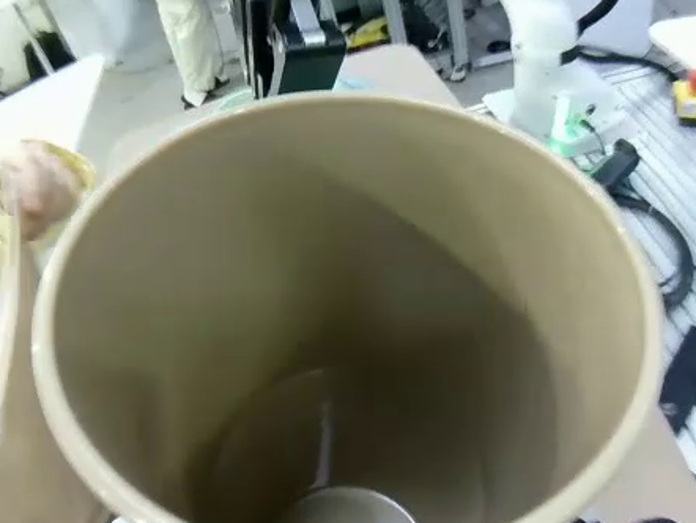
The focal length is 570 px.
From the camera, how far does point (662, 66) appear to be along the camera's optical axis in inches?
40.05

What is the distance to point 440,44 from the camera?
100.77 inches

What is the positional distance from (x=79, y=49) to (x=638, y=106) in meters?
3.815

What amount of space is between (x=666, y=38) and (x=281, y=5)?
44.00 inches

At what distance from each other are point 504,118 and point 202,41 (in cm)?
208.0

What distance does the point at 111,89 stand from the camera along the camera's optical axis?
3.467 m

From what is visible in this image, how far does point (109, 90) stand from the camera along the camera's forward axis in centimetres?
344.3

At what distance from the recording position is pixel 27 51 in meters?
3.526

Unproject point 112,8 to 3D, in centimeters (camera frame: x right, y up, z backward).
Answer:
(-158.6, 174.0, -341.9)

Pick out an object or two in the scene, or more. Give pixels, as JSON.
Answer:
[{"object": "tan cup", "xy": [347, 363]}]

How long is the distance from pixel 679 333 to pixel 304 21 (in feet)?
2.150

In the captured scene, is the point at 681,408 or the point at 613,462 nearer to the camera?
the point at 613,462

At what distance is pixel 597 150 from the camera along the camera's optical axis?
0.907 m

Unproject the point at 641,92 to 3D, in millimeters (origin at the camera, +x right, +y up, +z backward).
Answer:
(594, 342, -1018)

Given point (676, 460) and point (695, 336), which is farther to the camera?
point (695, 336)

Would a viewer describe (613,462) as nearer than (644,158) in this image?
Yes

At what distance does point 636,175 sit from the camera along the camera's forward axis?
0.867 metres

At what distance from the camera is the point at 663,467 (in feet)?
1.416
